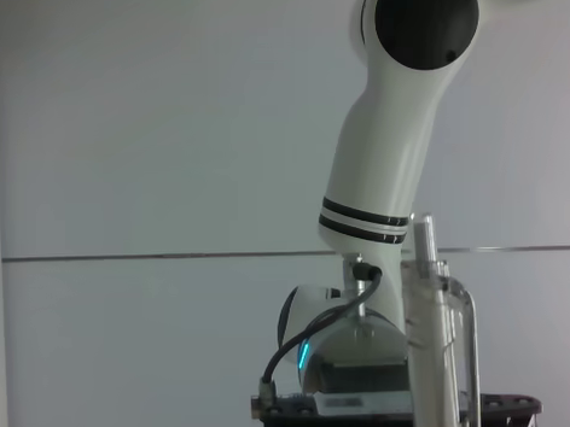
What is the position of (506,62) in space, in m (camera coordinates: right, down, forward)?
(0.246, -0.168, 0.835)

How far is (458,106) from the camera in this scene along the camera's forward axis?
0.833 meters

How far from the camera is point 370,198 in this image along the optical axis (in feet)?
1.417

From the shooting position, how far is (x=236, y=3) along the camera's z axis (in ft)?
2.549

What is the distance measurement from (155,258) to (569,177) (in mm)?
484

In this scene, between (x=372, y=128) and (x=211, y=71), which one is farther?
(x=211, y=71)

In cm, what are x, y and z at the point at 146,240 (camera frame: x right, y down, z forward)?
(-15.1, 3.0, 79.6)

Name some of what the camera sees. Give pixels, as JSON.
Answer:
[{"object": "clipped pen", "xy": [435, 361]}]

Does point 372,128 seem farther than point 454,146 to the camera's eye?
No

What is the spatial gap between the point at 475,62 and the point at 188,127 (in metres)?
0.325

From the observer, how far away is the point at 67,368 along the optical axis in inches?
31.53

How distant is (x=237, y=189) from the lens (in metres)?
0.803

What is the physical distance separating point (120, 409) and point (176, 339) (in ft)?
0.335

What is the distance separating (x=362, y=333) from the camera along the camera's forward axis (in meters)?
0.395

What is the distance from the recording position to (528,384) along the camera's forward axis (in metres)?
0.893

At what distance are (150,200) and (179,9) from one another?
20.3 cm

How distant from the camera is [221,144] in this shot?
79.5 cm
